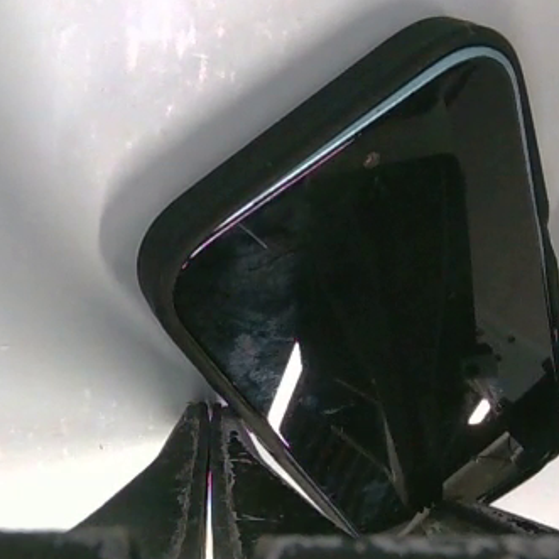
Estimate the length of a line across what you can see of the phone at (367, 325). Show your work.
True span ≈ 7.5 cm
Opposite edges: (244, 417), (545, 194)
Span in pixels = √((545 − 244)² + (417 − 194)²) = 375 px
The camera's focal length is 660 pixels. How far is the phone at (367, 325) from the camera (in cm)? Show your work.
Depth = focal length × true span / span in pixels = 660 × 7.5 / 375 = 13.2 cm
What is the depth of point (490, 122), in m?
0.116
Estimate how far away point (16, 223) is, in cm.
10.8
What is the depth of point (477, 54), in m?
0.107
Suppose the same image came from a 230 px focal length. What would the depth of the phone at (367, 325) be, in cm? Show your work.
Depth = focal length × true span / span in pixels = 230 × 7.5 / 375 = 4.6 cm
